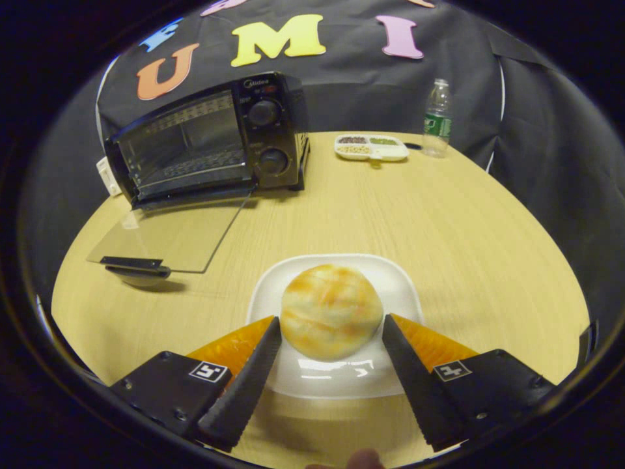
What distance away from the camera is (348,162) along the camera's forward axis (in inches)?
14.68

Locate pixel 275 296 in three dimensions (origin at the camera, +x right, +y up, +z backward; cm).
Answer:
(-3.4, -6.3, -17.6)

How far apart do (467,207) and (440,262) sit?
0.138 metres

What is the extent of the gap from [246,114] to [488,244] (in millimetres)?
354

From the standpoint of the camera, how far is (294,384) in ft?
0.365

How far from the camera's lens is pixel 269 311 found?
0.537 feet

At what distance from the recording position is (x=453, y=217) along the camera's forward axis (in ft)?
0.755

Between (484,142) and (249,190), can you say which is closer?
(249,190)

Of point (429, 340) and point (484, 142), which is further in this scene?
point (484, 142)

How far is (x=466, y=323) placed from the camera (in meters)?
0.128

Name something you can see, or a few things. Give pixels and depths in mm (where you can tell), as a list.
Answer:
- white plate [334,378]: 113 mm
- round golden bun [331,309]
- oven [205,139]

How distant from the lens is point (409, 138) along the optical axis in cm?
47.1

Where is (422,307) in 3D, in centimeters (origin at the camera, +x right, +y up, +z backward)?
(9.4, -7.2, -15.2)

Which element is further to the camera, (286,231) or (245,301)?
(286,231)

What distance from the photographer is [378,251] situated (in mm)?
205

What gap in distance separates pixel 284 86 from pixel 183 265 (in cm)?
27.4

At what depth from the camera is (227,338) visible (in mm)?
105

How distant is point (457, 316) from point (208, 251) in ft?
0.921
